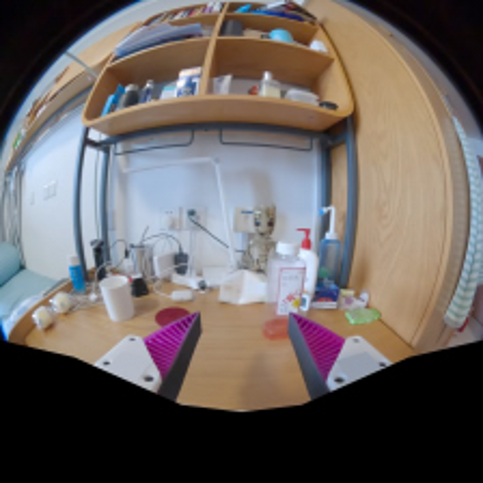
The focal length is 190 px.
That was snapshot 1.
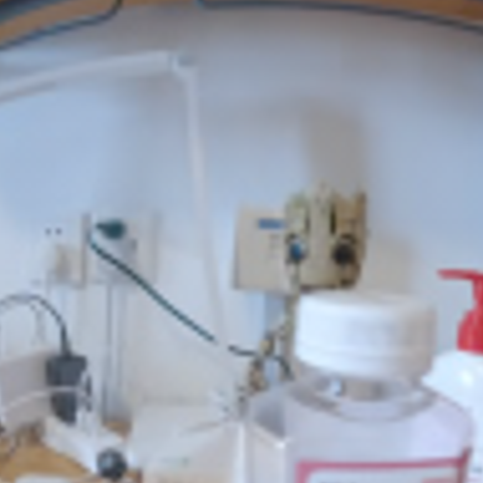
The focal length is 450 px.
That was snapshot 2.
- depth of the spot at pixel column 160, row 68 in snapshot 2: 42.8 centimetres
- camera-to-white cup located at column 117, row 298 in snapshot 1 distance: 32.5 centimetres
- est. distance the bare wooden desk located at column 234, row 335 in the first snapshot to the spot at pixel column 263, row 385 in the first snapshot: 13.9 centimetres
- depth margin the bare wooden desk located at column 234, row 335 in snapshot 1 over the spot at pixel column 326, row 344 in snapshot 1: 24.8 centimetres
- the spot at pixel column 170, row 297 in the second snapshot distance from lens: 49.3 centimetres
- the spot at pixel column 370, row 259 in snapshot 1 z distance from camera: 41.8 centimetres
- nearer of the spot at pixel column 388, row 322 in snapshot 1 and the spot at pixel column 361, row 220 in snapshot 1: the spot at pixel column 388, row 322 in snapshot 1
